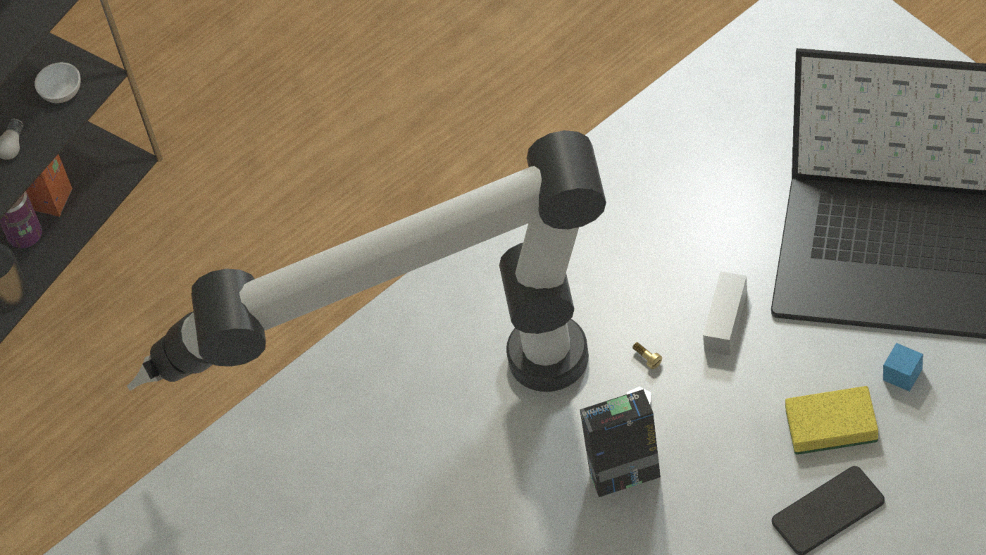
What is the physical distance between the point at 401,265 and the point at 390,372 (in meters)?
0.396

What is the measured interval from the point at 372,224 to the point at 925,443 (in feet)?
5.203

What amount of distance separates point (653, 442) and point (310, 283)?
20.12 inches

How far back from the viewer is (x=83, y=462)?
4763 millimetres

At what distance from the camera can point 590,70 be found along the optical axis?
16.816 ft

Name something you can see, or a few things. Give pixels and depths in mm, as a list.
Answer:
- sponge (831,420): 3650 mm
- cube (903,367): 3672 mm

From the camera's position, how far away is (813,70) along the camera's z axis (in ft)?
12.408

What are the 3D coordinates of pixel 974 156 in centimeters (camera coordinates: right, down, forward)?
(67.3, -16.9, 381.1)

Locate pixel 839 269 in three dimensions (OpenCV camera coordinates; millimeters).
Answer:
(484, -11, 3803)

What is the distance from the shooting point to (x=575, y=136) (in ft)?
11.300

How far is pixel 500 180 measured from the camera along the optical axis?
344.3 centimetres

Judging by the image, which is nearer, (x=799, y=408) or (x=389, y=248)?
(x=389, y=248)

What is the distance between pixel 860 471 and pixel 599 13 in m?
1.771

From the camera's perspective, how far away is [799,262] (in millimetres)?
3817

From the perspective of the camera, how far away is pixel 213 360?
11.346ft

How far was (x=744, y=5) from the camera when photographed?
16.970 feet

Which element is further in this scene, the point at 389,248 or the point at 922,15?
the point at 922,15

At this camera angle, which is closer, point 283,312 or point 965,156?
point 283,312
